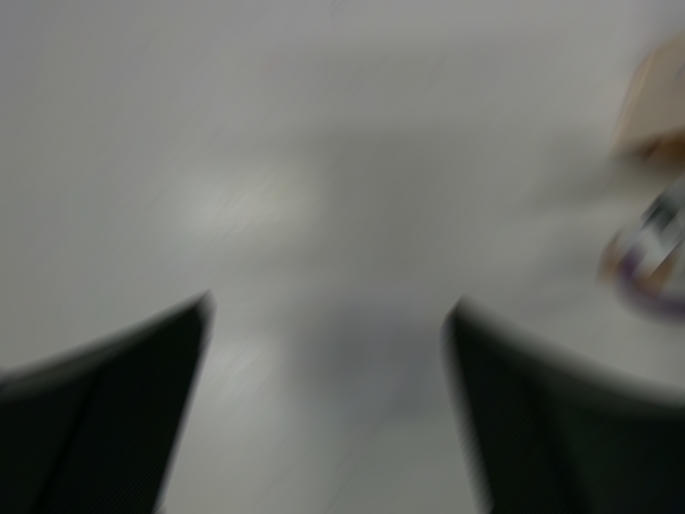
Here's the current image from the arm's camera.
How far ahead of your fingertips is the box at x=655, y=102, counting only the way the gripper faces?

20.3 cm.

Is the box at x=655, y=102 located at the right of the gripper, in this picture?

Yes.

